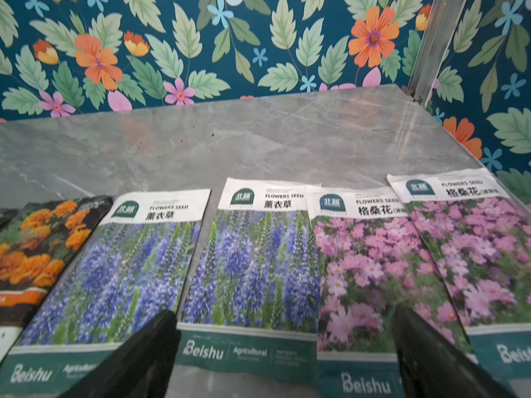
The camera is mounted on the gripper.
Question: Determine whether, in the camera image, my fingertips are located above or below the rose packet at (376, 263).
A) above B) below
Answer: B) below

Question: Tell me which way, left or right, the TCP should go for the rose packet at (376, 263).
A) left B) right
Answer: B) right

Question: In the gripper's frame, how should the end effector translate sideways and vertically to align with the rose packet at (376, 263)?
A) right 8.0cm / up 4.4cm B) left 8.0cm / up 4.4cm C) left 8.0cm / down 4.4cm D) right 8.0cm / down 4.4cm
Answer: D) right 8.0cm / down 4.4cm

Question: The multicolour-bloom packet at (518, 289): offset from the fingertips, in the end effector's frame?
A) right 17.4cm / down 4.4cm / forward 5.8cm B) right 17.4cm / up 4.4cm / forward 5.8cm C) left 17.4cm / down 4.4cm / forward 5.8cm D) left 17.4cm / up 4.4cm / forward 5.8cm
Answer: A) right 17.4cm / down 4.4cm / forward 5.8cm

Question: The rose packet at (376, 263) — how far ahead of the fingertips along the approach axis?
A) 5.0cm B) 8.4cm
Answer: B) 8.4cm

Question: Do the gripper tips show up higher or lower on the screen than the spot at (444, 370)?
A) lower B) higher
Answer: B) higher

